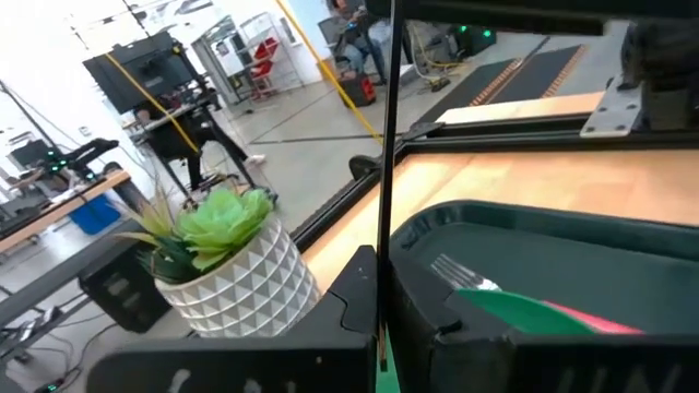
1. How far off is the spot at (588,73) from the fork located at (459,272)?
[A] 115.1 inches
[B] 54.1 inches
A
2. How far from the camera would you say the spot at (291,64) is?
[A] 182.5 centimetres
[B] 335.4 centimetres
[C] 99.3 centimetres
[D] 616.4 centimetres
D
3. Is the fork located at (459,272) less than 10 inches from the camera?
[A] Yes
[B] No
B
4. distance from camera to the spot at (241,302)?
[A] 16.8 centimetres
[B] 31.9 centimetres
B
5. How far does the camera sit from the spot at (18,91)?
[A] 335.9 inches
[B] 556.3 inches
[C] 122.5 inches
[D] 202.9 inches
C
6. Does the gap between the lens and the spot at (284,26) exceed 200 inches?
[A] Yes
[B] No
A
